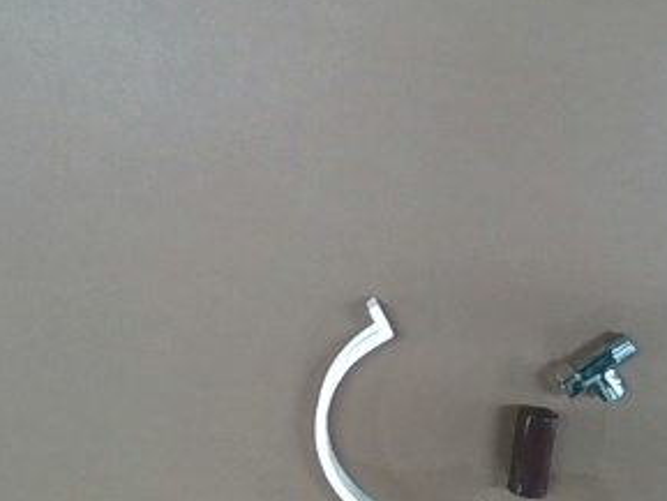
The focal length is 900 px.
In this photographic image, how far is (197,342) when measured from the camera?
659 millimetres

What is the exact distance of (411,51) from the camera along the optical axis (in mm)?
630

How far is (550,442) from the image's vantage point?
0.633 metres

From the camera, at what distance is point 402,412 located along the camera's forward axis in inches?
25.99

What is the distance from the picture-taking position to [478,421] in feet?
2.163

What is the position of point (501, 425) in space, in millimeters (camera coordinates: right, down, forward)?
(125, 130, 659)

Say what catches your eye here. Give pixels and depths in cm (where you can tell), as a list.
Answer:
- white half-ring [335,469]
- small brown block [531,444]: 63.3 cm

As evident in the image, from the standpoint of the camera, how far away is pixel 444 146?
0.637 meters

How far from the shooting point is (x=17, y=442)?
26.48 inches

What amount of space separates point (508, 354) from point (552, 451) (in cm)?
8.1

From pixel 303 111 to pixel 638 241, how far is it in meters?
0.259

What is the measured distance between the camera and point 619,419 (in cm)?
65.5

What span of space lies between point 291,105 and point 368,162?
0.068 m

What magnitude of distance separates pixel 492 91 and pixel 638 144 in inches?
4.39

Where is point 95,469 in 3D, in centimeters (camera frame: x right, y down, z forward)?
(-17.7, 16.4, 67.3)
